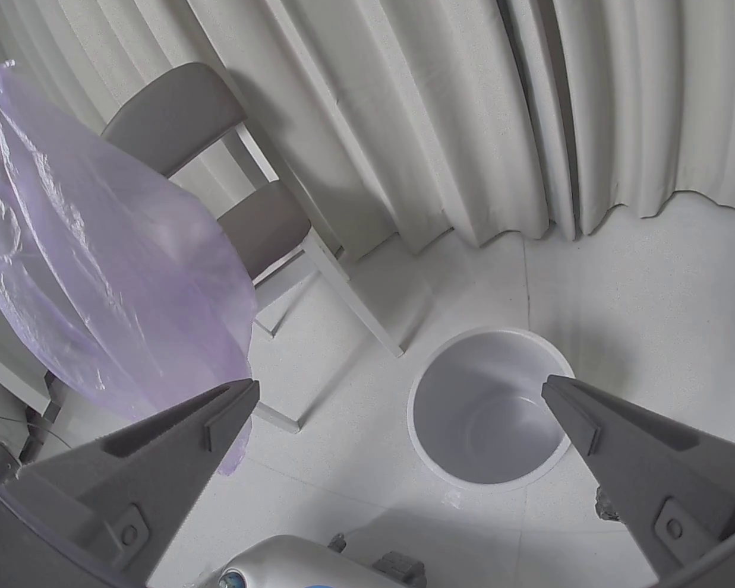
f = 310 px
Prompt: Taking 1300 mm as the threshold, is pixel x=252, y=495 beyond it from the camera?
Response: no

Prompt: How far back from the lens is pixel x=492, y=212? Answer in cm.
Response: 78.2

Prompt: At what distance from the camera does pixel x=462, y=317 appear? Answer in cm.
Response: 75.7

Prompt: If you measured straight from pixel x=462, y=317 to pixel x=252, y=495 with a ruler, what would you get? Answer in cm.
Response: 70.1

